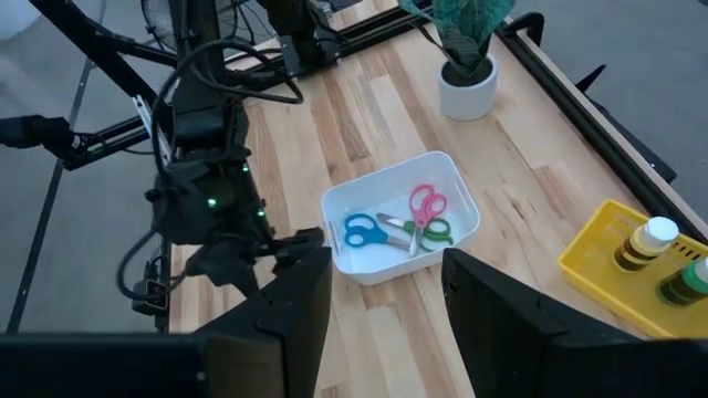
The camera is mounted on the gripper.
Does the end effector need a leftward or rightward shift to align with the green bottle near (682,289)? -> Right, no doubt.
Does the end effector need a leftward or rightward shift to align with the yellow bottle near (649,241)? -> Right, no doubt.
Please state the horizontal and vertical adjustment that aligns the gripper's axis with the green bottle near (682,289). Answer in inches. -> Go 13.5 in right and 6.6 in down.
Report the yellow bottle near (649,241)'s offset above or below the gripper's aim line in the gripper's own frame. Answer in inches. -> Shift 4.6 in down.
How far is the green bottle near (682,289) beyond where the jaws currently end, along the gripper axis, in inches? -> 9.2 in along the approach axis.
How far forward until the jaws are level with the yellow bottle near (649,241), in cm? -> Still 24.4 cm.
